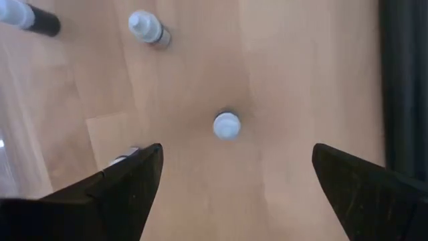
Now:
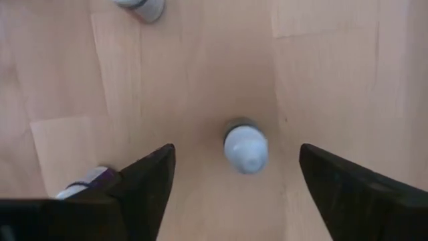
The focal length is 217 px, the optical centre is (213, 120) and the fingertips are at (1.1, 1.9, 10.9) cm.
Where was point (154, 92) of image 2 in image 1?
[166, 94]
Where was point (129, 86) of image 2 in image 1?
[150, 91]
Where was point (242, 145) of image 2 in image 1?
[222, 123]
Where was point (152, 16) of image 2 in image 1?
[163, 45]
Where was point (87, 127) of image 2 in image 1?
[124, 120]
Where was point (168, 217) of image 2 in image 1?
[177, 183]
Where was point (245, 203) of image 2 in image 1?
[232, 166]
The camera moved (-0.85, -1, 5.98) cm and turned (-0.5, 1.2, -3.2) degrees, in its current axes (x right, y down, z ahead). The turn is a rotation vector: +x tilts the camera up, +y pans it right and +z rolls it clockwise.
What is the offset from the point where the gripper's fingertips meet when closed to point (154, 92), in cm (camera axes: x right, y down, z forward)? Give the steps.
In image 1: (166, 94)
Lens distortion: small
With the camera's turn undone = (166, 94) rotated by (0.5, -1.2, 3.2) degrees = (163, 89)
Parallax in x = 163 - 154 = 9 px, too small to triangulate
Depth by eye: about 11.8 cm
Right of the camera = (x - centre x) * depth / focal length = (154 - 213) * 11.8 / 217 = -3.2 cm
Down from the camera = (y - centre y) * depth / focal length = (92 - 120) * 11.8 / 217 = -1.5 cm
Offset = (right, down, depth) - fingertips = (-3.2, -1.5, 11.8) - (1.1, 1.9, 10.9) = (-4.3, -3.4, 0.9) cm
Is that point where the fingertips would close? no
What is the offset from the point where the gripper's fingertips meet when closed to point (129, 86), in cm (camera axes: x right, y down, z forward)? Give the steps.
In image 1: (150, 91)
Lens distortion: small
With the camera's turn undone = (150, 91) rotated by (0.5, -1.2, 3.2) degrees = (147, 85)
Parallax in x = 147 - 129 = 18 px
Pixels from centre = 147 - 213 = -66 px
Depth = (focal length * move right - pixels from centre * move ahead) / parallax = (217 * (-0.85) - (-66) * 5.98) / 18 = (-184.45 - (-394.68)) / 18 = 210.23 / 18 = 11.7 cm
Right of the camera = (x - centre x) * depth / focal length = (129 - 213) * 11.7 / 217 = -4.5 cm
Down from the camera = (y - centre y) * depth / focal length = (86 - 120) * 11.7 / 217 = -1.8 cm
Offset = (right, down, depth) - fingertips = (-4.5, -1.8, 11.7) - (1.1, 1.9, 10.9) = (-5.6, -3.7, 0.8) cm
Is that point where the fingertips would close? no
